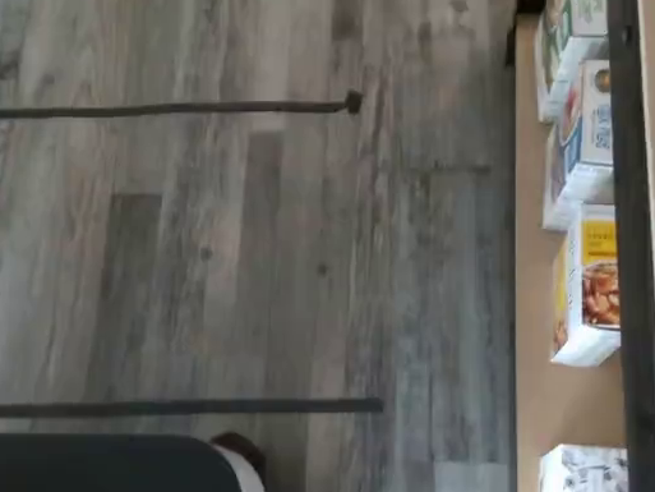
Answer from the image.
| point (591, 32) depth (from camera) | 86 cm |
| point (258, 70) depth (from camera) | 126 cm |
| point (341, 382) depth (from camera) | 106 cm |
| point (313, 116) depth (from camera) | 122 cm |
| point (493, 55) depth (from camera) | 121 cm |
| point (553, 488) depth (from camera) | 77 cm |
